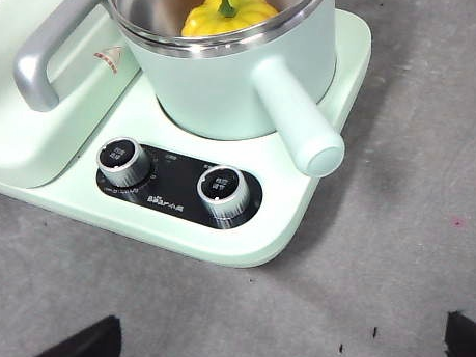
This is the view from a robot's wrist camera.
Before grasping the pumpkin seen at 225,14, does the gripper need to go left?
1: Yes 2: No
1

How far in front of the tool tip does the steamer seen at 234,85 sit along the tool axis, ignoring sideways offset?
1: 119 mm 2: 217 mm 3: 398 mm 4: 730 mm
2

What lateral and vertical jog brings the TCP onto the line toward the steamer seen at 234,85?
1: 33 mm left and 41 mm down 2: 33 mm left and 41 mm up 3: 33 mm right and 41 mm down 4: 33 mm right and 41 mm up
2

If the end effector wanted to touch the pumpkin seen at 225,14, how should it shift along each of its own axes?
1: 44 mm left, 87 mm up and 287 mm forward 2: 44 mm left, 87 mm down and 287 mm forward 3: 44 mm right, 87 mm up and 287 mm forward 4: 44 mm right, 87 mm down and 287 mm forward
1

